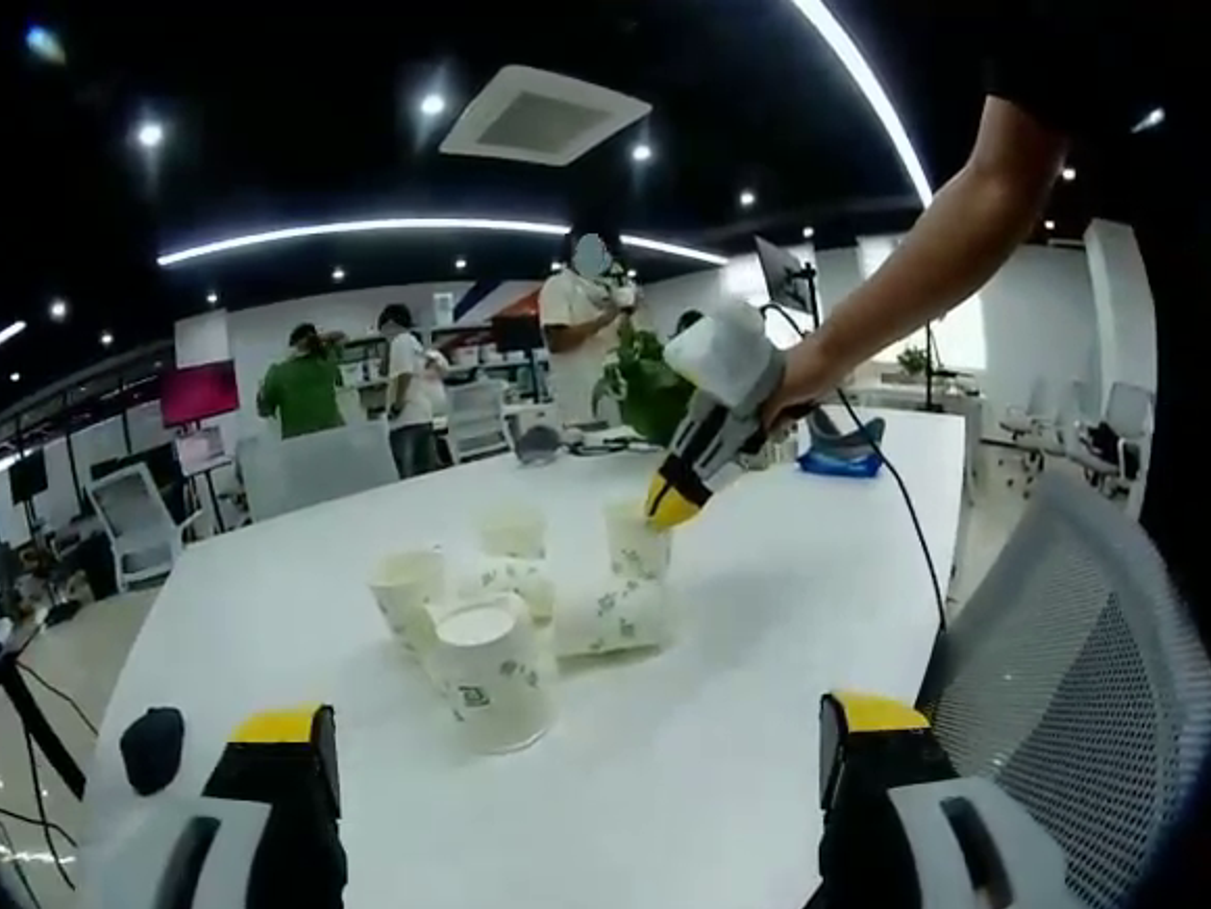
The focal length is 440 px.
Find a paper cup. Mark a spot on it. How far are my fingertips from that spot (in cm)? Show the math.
Where the fingertips would meet: at (566, 668), depth ~ 12.4 cm
Paper cup: at (640, 551), depth ~ 39.4 cm
Forward = object depth - fingertip depth = 39.4 - 12.4 = 27.0 cm
Right of the fingertips ~ 6.3 cm
Down from the fingertips ~ -0.3 cm
Total distance = sqrt(forward**2 + right**2 + down**2) = sqrt(27.0**2 + 6.3**2 + (-0.3)**2) = 27.7 cm
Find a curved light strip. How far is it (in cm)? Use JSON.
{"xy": [363, 224], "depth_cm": 312.0}
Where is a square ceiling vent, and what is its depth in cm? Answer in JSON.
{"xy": [557, 124], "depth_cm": 193.8}
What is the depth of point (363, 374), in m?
4.775
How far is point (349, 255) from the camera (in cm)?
408.6
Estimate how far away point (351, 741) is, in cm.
26.3
